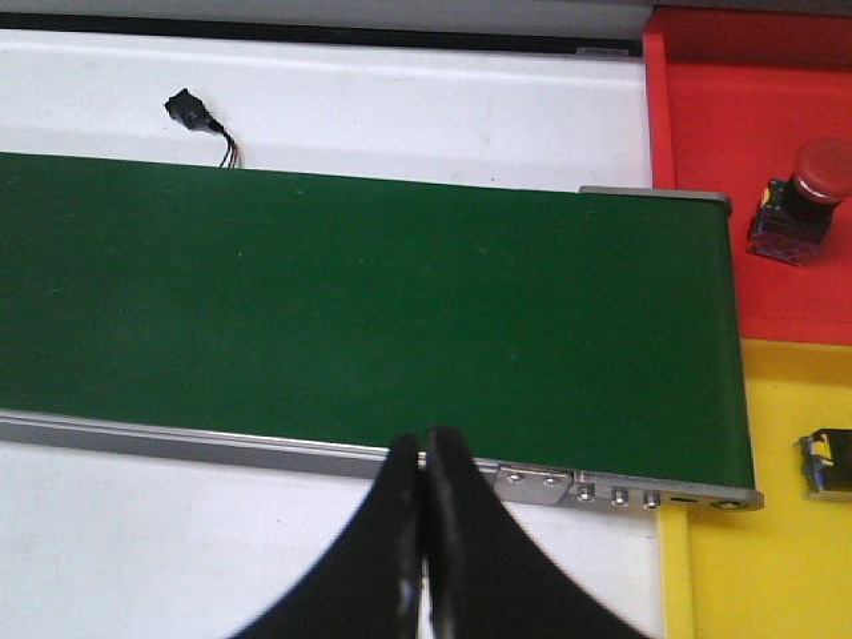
Is the red button to your left, gripper-wise?

No.

How far sideways must you move the gripper to be aligned with the yellow tray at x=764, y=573?

Close to 16.5 cm to the right.

Does the robot need to move its hand up or down, as its camera sees things, to point at the yellow tray?

Down, in the camera frame.

depth from camera for the yellow tray

32.6 cm or so.

